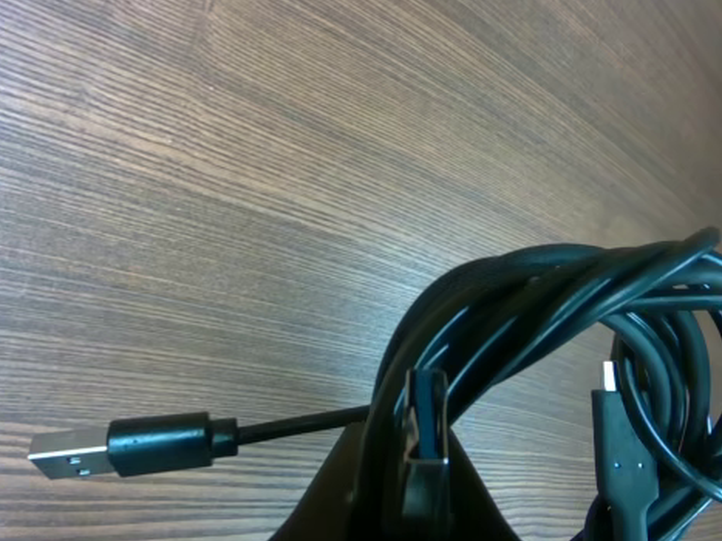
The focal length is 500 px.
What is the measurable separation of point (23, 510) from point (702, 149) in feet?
1.964

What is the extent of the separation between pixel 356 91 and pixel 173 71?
3.80 inches

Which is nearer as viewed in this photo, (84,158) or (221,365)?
(84,158)

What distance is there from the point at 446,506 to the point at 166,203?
0.217m

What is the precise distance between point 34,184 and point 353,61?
6.62 inches

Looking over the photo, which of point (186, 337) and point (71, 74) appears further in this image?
point (186, 337)

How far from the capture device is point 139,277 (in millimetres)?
243

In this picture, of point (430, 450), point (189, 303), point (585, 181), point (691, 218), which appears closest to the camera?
point (430, 450)

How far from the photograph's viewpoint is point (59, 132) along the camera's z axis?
222 millimetres

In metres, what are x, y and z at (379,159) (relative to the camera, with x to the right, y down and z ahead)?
(0.011, -0.066, 0.298)

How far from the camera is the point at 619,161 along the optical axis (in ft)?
1.358

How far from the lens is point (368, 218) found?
0.299m

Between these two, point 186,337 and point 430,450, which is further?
point 186,337

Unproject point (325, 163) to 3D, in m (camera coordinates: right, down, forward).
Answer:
(-0.019, -0.060, 0.282)

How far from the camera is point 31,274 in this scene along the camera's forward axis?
223 mm

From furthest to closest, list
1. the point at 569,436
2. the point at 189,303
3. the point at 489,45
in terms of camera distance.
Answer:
the point at 569,436 > the point at 489,45 > the point at 189,303

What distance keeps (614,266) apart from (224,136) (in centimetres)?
20.8

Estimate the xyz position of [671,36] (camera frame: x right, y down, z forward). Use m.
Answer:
(0.283, -0.214, 0.432)

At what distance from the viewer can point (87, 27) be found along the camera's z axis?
0.728 feet

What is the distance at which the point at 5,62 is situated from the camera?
0.211 metres

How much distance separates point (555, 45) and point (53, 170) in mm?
331

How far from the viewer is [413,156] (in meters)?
0.310

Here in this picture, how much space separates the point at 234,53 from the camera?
9.93 inches
